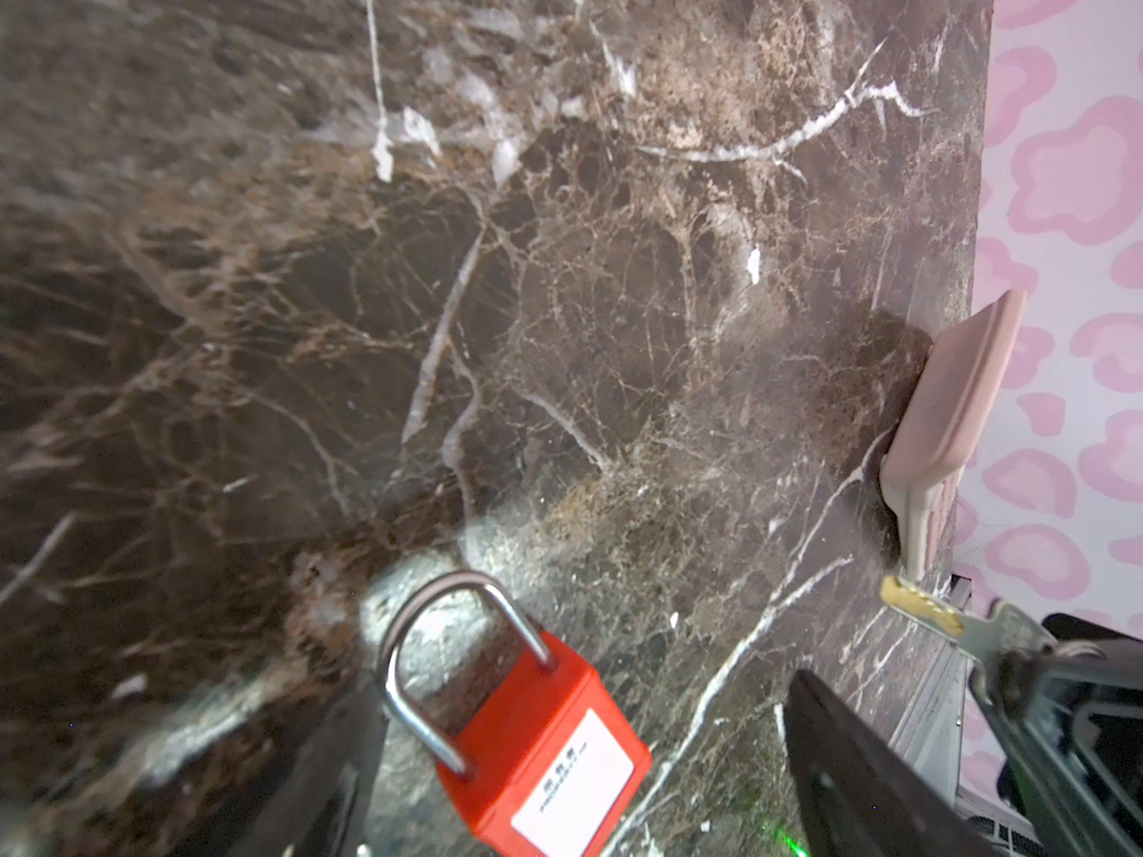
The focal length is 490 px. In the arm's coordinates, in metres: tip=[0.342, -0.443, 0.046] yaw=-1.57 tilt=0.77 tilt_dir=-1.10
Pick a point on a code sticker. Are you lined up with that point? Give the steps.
Code sticker: pixel (561, 815)
Where the gripper would land if it went straight down: (482, 626)
Error right in the picture ≈ 0.009 m
Error up in the picture ≈ -0.041 m
Picture right, in the arm's axes = (cos(yaw), sin(yaw)) = (cos(-1.57), sin(-1.57)) = (0.001, -1.000)
Picture up, in the arm's axes = (-sin(yaw), cos(yaw)) = (1.000, 0.001)
Move = error right * picture right + error up * picture up = 0.009 * (0.001, -1.000) + (-0.041) * (1.000, 0.001) = (-0.041, -0.009) m
Target = tip + move = (0.342, -0.443) + (-0.041, -0.009) = (0.301, -0.452) m
Length of the move = sqrt((-0.041)^2 + (-0.009)^2) = 0.042 m
Lined up (within 0.02 m)? 0.042 >= 0.02, so no
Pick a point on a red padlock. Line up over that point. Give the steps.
Red padlock: pixel (546, 763)
Where the gripper would land if it went straight down: (482, 626)
Error right in the picture ≈ 0.005 m
Error up in the picture ≈ -0.025 m
Picture right, in the arm's axes = (cos(yaw), sin(yaw)) = (cos(-1.57), sin(-1.57)) = (0.001, -1.000)
Picture up, in the arm's axes = (-sin(yaw), cos(yaw)) = (1.000, 0.001)
Move = error right * picture right + error up * picture up = 0.005 * (0.001, -1.000) + (-0.025) * (1.000, 0.001) = (-0.025, -0.005) m
Target = tip + move = (0.342, -0.443) + (-0.025, -0.005) = (0.317, -0.448) m
Length of the move = sqrt((-0.025)^2 + (-0.005)^2) = 0.025 m
Lined up before moving (within 0.02 m)? 0.025 >= 0.02, so no
